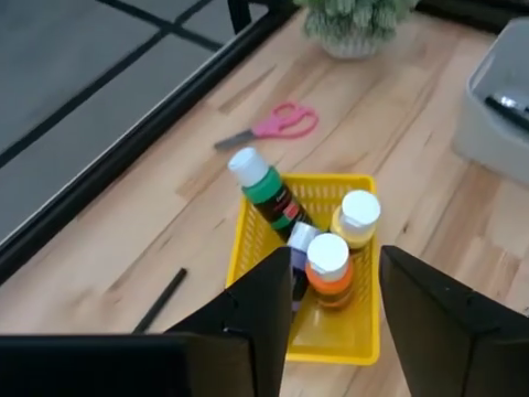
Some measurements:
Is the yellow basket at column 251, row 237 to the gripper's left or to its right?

left

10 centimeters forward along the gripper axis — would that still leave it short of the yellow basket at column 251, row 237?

yes

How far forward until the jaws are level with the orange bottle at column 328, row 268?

about 0.100 meters

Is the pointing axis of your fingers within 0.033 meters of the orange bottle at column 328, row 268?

no

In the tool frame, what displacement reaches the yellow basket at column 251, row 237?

left by 0.060 meters, down by 0.078 meters and forward by 0.182 meters

